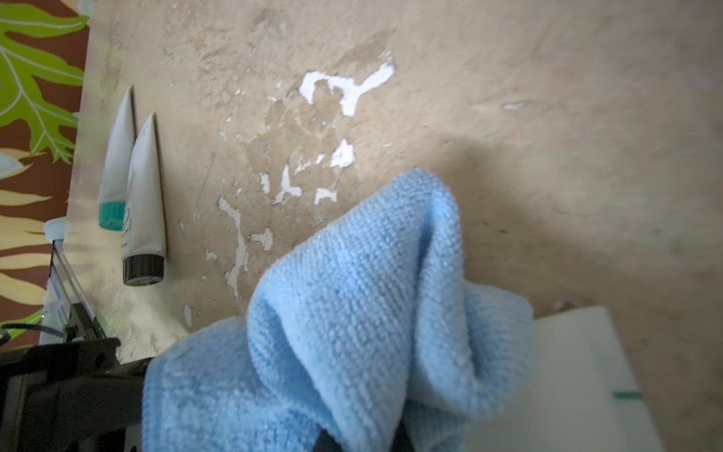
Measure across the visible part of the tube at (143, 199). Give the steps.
Real size ≈ 16.4 cm
Opposite edges: (143, 124), (143, 285)
Size in pixels = 285 - 124 = 161 px
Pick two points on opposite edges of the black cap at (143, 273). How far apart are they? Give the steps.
Real size ≈ 2.7 cm
Opposite edges: (143, 254), (143, 285)
Size in pixels = 285 - 254 = 31 px
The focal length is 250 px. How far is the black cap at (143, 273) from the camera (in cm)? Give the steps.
Depth = focal length · real size / size in pixels = 250 · 2.7 / 31 = 21.8 cm
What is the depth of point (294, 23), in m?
0.16
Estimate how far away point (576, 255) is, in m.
0.08
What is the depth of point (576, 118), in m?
0.09
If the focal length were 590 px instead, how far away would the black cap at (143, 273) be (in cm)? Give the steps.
Depth = focal length · real size / size in pixels = 590 · 2.7 / 31 = 51.4 cm
